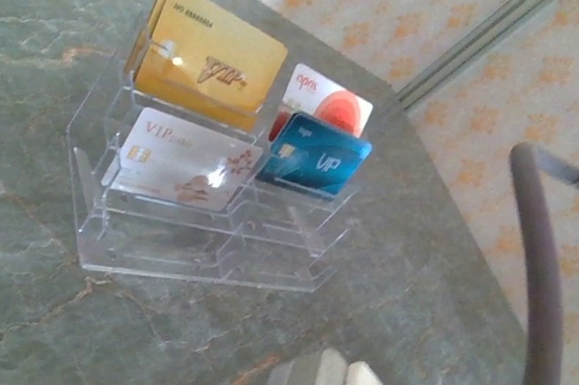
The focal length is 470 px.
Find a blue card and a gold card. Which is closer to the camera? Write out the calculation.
Blue card: at (315, 161), depth ≈ 34.2 cm
Gold card: at (214, 65), depth ≈ 27.3 cm
Depths: 27.3 < 34.2
Closer to the camera: gold card
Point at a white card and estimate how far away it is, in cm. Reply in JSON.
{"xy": [184, 161], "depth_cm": 27.5}
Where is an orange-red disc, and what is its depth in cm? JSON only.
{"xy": [330, 101], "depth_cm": 33.8}
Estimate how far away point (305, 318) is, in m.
0.364
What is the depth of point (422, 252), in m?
0.584
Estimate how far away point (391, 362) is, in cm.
41.1
